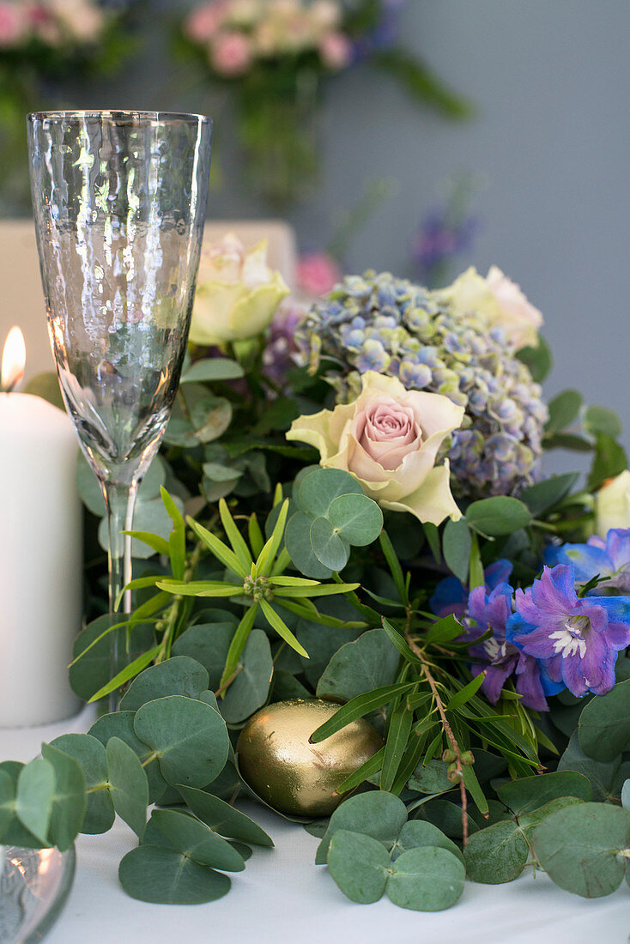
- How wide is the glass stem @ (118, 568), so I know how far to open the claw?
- It measures about 0.8 cm.
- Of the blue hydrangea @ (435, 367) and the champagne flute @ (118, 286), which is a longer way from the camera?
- It would be the blue hydrangea.
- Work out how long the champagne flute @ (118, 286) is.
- Best guess, 21.8 cm.
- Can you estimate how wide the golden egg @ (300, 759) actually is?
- Close to 4.1 cm.
